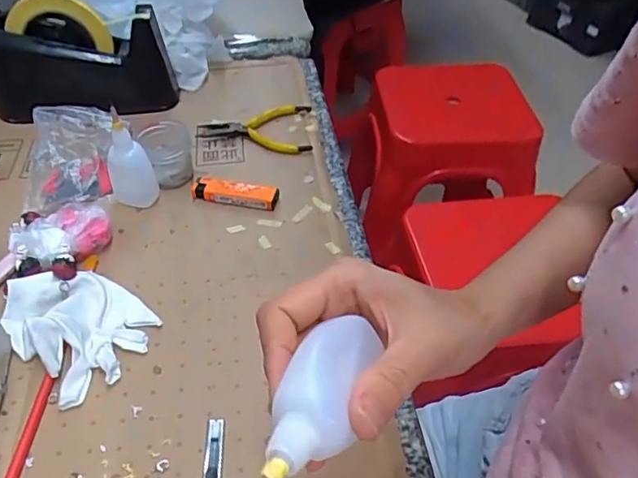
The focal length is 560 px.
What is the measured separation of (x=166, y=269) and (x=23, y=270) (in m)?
0.114

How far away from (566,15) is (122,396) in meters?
2.630

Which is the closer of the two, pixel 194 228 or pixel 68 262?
pixel 68 262

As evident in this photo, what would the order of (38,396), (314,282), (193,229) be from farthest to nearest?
(193,229), (38,396), (314,282)

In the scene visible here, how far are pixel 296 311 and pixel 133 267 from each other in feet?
0.859

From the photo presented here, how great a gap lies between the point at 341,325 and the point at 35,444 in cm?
24.5

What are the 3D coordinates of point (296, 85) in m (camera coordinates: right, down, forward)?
(-0.030, -0.184, 0.676)

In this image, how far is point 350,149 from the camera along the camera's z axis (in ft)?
5.117

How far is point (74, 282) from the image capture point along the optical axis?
16.81 inches

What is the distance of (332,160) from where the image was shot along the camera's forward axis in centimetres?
59.2

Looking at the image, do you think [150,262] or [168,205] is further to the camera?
[168,205]

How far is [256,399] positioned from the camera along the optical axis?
0.382 meters

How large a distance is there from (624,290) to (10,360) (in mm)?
395

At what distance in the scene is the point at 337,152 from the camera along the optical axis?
23.68 inches

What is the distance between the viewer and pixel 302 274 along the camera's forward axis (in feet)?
1.535

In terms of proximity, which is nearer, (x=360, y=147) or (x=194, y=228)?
(x=194, y=228)

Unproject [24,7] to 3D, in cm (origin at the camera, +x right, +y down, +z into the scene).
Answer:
(-31.2, -24.6, 56.5)

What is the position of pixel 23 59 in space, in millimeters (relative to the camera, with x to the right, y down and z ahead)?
(-333, -203, 599)

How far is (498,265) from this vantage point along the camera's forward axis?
34.8cm

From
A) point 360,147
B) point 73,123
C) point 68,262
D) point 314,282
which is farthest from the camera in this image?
point 360,147

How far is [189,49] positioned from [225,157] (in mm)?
191

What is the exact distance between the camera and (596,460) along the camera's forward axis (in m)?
0.279

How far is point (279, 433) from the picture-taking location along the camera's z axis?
7.62 inches
